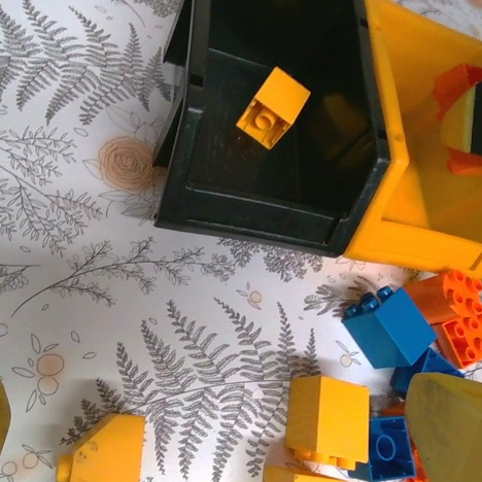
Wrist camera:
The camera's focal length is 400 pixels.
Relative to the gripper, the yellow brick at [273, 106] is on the right.
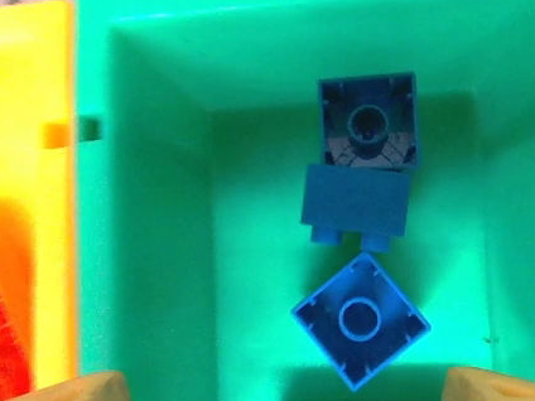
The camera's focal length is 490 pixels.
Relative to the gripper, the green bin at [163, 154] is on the left.
